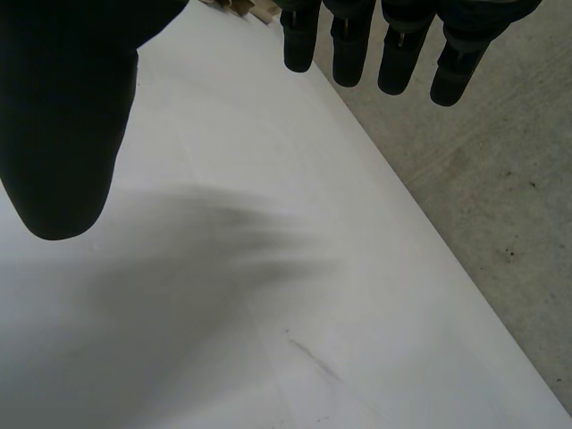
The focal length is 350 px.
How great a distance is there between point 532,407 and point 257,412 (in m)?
0.428

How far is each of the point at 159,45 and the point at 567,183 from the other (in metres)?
0.606

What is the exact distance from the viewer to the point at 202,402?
0.149 m

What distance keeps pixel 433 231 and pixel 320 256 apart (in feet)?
1.399

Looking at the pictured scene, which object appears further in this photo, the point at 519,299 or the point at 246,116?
the point at 519,299

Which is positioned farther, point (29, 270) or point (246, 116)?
point (246, 116)

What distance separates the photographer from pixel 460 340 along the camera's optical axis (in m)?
0.390

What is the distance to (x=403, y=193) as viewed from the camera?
25.49 inches

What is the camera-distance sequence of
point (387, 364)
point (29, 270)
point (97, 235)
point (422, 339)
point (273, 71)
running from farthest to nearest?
point (273, 71)
point (422, 339)
point (387, 364)
point (97, 235)
point (29, 270)

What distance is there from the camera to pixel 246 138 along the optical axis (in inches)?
12.98

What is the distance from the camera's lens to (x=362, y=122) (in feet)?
2.535

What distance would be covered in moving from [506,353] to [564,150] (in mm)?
326

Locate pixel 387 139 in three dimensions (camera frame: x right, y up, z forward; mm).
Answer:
(218, 150, 733)

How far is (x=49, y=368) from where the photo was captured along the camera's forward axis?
4.74 inches

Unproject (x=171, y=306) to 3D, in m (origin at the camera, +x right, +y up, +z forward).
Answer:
(-0.053, -0.045, 0.167)

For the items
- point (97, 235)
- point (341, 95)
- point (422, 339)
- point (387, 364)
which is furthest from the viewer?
point (341, 95)

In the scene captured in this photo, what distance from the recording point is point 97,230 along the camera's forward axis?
6.55 inches

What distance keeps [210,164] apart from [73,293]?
5.69 inches

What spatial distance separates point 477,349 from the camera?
410mm

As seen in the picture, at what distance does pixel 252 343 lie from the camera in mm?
187

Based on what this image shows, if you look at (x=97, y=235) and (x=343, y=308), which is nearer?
(x=97, y=235)

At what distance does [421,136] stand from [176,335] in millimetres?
651

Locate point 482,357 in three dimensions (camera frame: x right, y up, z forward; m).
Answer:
(0.232, -0.171, 0.407)
